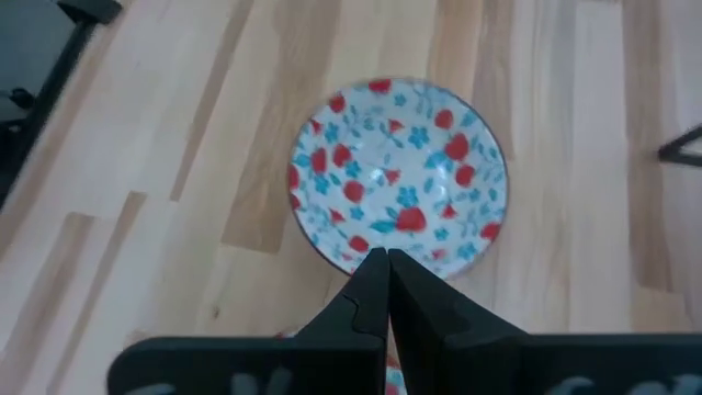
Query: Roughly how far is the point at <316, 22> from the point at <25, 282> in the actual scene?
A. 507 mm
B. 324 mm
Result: B
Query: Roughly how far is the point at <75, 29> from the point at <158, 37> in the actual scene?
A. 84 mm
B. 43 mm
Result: A
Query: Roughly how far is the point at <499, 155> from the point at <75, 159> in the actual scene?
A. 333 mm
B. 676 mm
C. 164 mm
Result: A
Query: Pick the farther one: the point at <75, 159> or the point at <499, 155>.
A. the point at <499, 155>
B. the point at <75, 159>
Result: B
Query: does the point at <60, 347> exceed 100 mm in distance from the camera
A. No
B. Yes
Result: B
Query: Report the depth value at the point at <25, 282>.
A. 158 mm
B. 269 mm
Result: B
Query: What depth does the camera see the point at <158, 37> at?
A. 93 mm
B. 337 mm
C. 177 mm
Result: B
